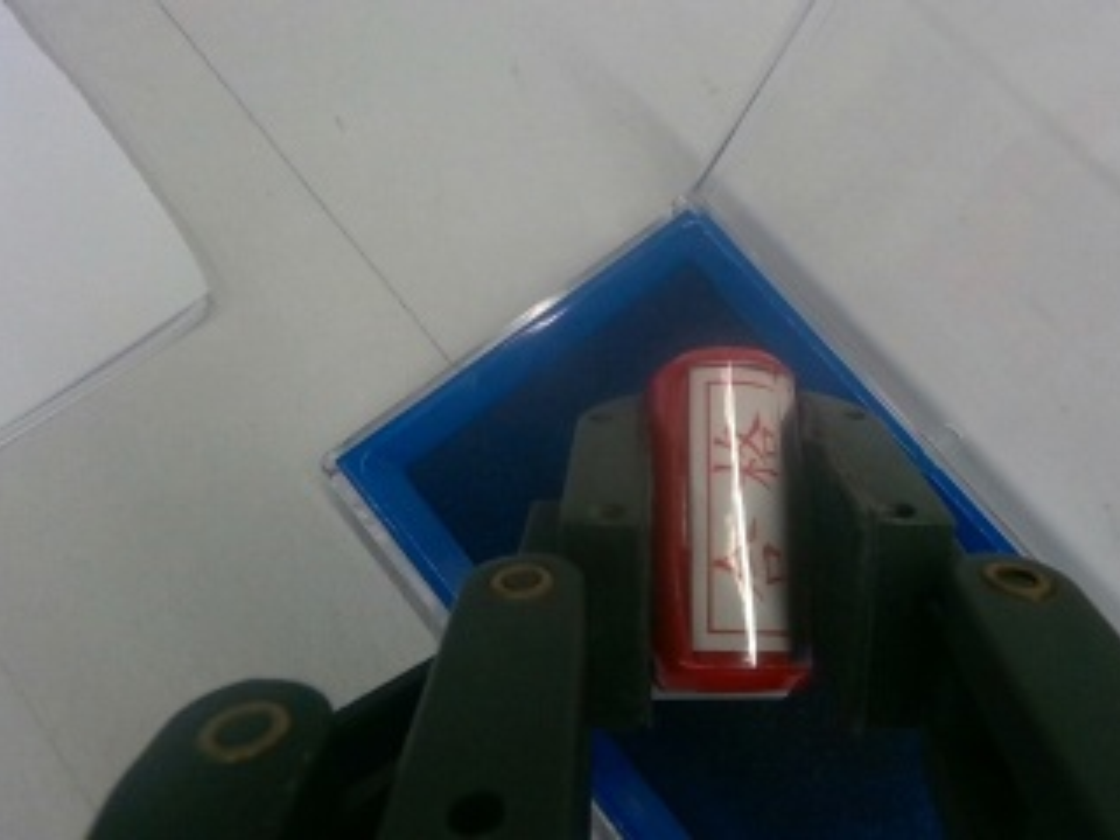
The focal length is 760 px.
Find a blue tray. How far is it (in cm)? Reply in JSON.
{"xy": [740, 768], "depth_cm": 12.2}
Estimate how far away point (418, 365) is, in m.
0.151
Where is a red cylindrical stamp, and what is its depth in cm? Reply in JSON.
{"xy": [719, 397], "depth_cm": 9.2}
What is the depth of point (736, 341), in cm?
14.3
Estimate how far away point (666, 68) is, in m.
0.179
